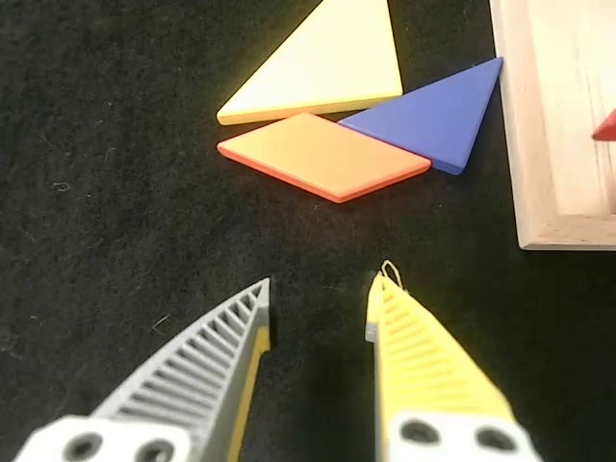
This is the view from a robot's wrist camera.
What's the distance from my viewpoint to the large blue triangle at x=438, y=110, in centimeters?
15.7

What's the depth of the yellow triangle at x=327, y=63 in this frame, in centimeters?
16.4

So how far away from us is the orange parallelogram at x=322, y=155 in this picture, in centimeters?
15.3

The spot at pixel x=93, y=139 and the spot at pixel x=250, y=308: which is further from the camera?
spot at pixel x=93, y=139

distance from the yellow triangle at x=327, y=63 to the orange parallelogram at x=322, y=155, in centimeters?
3.8

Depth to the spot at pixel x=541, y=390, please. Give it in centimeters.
13.6

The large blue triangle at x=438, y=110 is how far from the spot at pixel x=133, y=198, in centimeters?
11.5

